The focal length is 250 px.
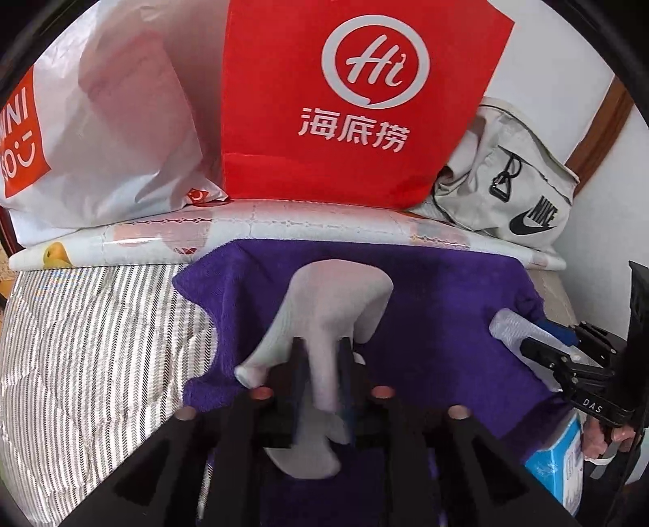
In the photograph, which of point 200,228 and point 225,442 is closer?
point 225,442

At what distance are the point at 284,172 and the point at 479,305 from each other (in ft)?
0.78

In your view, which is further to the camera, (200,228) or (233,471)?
(200,228)

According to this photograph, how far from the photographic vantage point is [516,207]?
23.9 cm

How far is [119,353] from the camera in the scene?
131 mm

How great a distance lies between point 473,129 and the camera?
21.0 centimetres

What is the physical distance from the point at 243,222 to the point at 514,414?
0.988 ft

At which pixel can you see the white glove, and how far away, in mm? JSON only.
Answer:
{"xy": [325, 308], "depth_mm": 119}

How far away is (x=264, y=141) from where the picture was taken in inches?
7.20

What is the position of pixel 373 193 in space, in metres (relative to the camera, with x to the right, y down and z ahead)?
(0.055, -0.090, 0.243)

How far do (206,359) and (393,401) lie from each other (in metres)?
0.13

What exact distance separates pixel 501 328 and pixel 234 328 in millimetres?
238

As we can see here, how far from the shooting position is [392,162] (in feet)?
0.70

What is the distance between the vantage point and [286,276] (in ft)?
0.55

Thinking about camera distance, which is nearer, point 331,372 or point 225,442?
point 225,442

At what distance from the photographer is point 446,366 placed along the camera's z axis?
181mm

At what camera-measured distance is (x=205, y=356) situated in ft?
0.49

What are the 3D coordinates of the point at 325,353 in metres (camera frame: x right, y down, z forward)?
(0.002, 0.032, 0.108)
